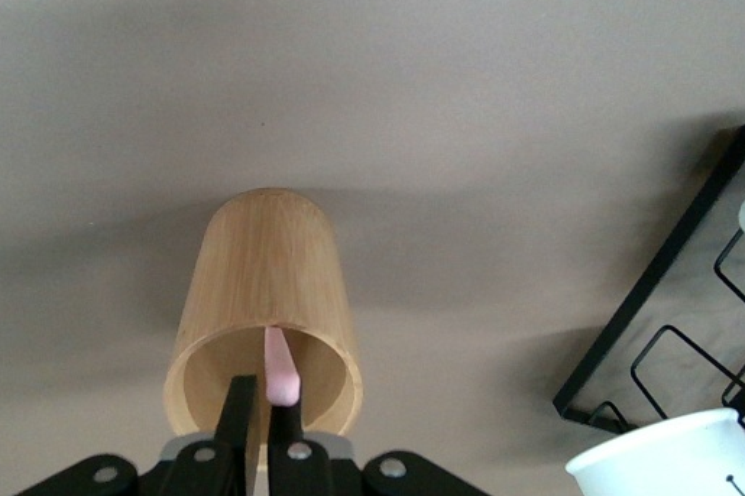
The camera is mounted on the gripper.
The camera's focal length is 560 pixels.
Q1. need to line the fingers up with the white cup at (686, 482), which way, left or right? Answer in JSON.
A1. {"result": "right"}

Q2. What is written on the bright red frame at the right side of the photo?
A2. The frame is black, with no visible writing.

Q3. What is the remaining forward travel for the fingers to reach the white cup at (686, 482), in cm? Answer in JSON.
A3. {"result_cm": 9.5}

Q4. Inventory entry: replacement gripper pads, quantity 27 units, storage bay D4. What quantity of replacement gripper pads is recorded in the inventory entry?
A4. 27 units

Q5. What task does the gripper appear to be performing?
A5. It appears to be moving a slender item into or out of a hollow container.

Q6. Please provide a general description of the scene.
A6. A hollow wooden cylinder lies on a plain, pale grey surface, with its open end facing the camera. A dark gripper at the bottom edge is positioned near a slender pink item in front of the opening. At the right are a black frame with bent wires and part of a white cup-like container.

